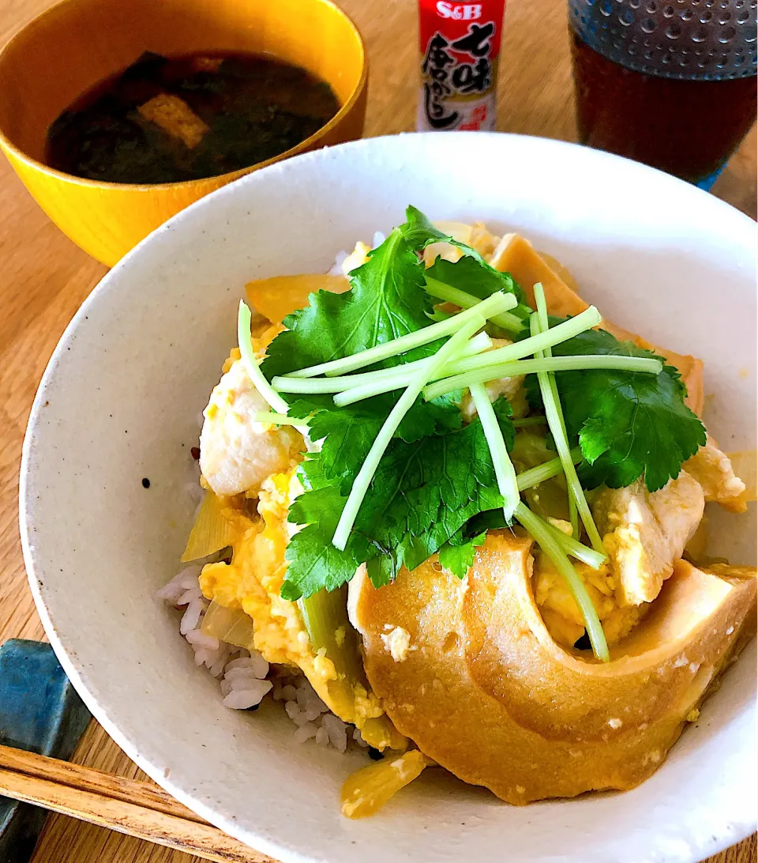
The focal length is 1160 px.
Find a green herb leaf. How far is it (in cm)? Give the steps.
Pixel: (391, 510)
Edges: (287, 569), (503, 412)
Size in the image = sqrt((503 - 287)**2 + (569 - 412)**2) = 267 px
True size ~ 5.4 cm
Depth = focal length * true size / size in the image = 1160 * 5.4 / 267 = 23.5 cm
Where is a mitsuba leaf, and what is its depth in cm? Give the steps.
Pixel: (624, 416)
Edges: (555, 321), (676, 475)
Size in the image = sqrt((676 - 555)**2 + (475 - 321)**2) = 196 px
True size ~ 4.1 cm
Depth = focal length * true size / size in the image = 1160 * 4.1 / 196 = 24.3 cm
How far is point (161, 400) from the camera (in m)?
0.282
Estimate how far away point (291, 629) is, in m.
0.244
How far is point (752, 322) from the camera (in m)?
0.278
